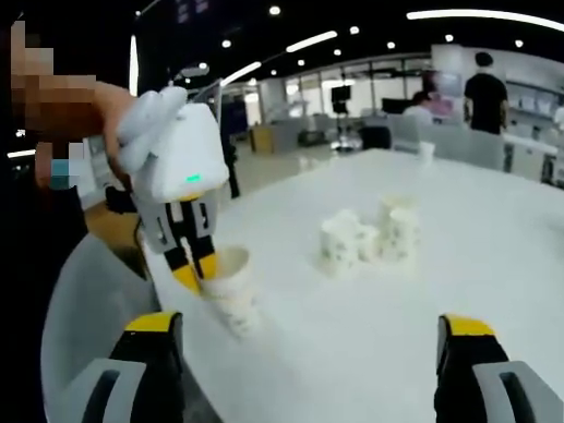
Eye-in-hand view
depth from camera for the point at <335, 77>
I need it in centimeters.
Approximately 598.1 cm
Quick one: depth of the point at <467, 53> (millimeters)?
Approximately 3022 mm
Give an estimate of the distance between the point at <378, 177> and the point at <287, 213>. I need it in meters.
Approximately 0.414 m
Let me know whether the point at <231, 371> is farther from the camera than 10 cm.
Yes
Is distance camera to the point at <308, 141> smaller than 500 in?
Yes
